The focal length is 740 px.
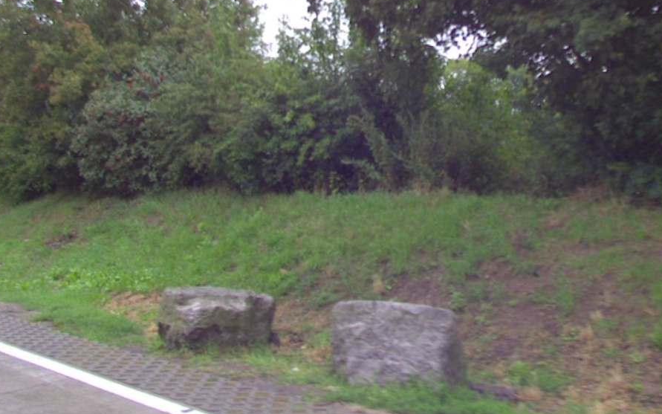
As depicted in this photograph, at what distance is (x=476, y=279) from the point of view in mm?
7969

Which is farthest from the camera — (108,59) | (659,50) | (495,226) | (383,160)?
(108,59)

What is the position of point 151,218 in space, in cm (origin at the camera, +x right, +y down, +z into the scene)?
(-340, 19, 1426)

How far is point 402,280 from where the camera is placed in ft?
28.4

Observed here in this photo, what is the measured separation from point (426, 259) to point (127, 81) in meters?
10.2

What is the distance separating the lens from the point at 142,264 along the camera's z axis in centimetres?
1176

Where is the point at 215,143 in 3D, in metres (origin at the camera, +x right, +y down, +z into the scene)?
(-2.02, -1.08, 13.07)

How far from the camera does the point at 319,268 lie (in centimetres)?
959

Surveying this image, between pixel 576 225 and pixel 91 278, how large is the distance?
7391mm

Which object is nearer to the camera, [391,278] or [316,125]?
[391,278]

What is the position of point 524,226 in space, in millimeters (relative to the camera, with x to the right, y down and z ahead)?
(2226, 216, 8446)

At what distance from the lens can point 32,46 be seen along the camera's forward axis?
1845cm

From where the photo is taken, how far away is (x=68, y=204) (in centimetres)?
1718

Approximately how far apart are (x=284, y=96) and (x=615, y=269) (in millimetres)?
7393

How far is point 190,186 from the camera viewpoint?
15528 mm

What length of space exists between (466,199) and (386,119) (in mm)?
3471

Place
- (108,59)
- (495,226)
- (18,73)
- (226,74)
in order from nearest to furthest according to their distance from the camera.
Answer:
(495,226) → (226,74) → (108,59) → (18,73)

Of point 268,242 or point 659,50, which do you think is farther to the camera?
point 268,242

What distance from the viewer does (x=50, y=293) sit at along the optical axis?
1091 centimetres

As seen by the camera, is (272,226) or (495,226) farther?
(272,226)

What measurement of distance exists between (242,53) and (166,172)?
2.84 meters

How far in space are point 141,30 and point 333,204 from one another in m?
9.40

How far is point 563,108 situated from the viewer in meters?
10.2
